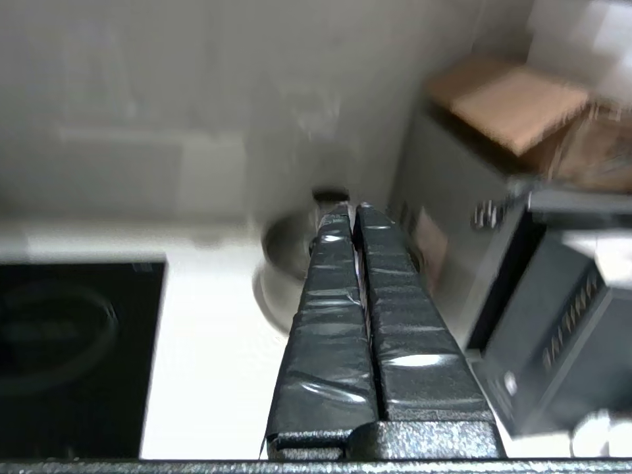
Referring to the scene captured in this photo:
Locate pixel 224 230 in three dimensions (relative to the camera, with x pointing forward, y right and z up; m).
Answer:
(0.816, -0.173, 0.011)

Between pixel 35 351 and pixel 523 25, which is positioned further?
pixel 523 25

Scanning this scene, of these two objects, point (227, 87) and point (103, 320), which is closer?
point (103, 320)

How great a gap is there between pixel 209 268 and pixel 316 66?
38.4 cm

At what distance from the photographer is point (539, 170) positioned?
488mm

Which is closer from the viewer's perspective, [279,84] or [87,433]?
[87,433]

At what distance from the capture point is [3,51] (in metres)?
0.60

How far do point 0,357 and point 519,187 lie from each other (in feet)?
2.17

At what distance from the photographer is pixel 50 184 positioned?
2.342 ft

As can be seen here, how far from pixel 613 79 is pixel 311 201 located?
1.666 feet

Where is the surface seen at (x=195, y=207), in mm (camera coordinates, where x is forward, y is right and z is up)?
(788, -222, 53)

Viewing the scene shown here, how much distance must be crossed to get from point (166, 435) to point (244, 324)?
197 mm

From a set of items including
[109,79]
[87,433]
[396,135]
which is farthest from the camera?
[396,135]

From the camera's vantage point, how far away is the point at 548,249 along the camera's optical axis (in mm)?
475

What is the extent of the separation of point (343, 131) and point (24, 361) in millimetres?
584

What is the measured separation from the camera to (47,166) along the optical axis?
69.7cm

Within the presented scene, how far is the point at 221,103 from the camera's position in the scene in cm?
69.5

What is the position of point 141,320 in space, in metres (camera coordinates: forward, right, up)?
(0.614, -0.251, -0.121)

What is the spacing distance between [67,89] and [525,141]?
2.095 feet

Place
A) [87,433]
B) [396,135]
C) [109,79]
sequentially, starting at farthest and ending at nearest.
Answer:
[396,135] → [109,79] → [87,433]

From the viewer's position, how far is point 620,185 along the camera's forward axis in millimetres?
492

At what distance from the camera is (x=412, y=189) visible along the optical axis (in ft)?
2.48

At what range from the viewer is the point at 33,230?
28.81 inches
